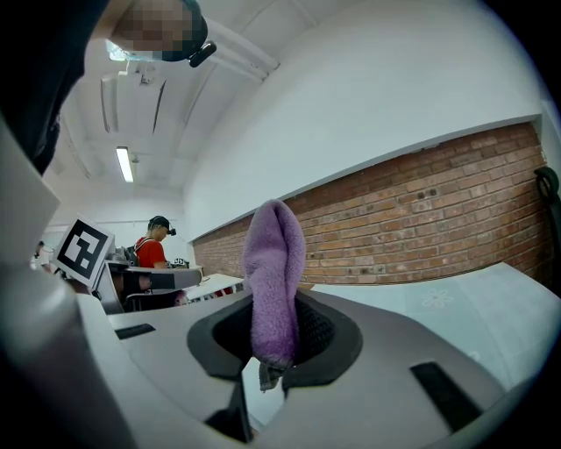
Relative to the camera, point [299, 172] sits at a depth of 31.8 inches.
The difference in camera distance, point [218, 242] minus point [302, 183], is 46.6 inches.
Comparing how far point [193, 153] and point [209, 167] are from the camera, the nearer is point [209, 167].
Between point [257, 114] and point [328, 257], the more distant from the lens is point [257, 114].
